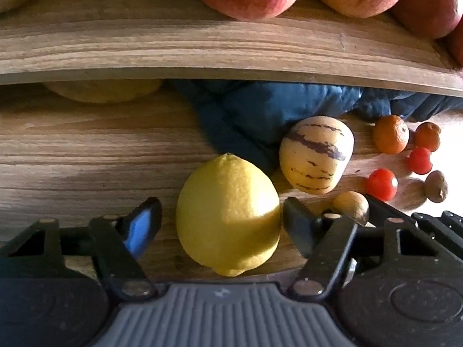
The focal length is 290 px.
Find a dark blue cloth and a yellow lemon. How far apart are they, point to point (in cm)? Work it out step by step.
Dark blue cloth: pixel (244, 117), depth ≈ 16.9 cm
Yellow lemon: pixel (227, 208), depth ≈ 12.2 cm
Difference across the image ≈ 4.2 cm
Depth difference = 16.9 - 12.2 = 4.7 cm
Total distance = sqrt(difference across the image^2 + depth difference^2) = sqrt(4.2^2 + 4.7^2) = 6.3 cm
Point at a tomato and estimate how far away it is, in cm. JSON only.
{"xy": [382, 183], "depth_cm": 19.0}
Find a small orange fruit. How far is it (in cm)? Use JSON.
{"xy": [391, 133], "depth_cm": 20.1}
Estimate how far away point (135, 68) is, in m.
0.127
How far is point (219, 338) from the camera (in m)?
0.046
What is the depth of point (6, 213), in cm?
14.4
